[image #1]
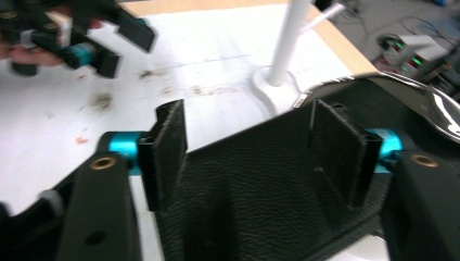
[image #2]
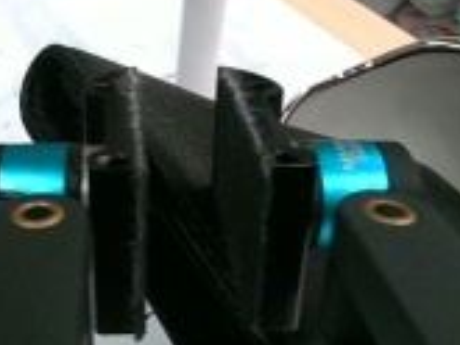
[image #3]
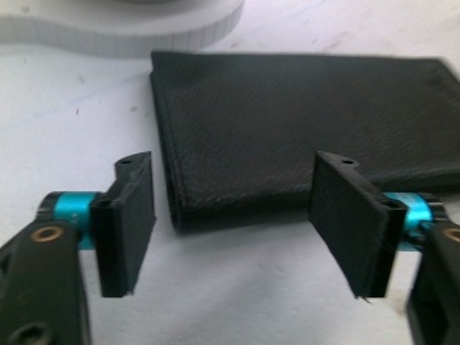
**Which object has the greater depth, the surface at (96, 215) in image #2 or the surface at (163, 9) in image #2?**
surface at (163, 9) in image #2

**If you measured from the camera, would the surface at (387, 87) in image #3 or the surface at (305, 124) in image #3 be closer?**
surface at (305, 124) in image #3

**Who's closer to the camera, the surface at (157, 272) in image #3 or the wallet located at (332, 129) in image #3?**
surface at (157, 272) in image #3

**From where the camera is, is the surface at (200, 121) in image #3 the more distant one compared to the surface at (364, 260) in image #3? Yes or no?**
yes

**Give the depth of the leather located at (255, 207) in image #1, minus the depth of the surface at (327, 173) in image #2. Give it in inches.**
1.8

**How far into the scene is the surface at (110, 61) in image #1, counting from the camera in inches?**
7.0

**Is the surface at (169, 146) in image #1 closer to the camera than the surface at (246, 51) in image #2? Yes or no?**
yes

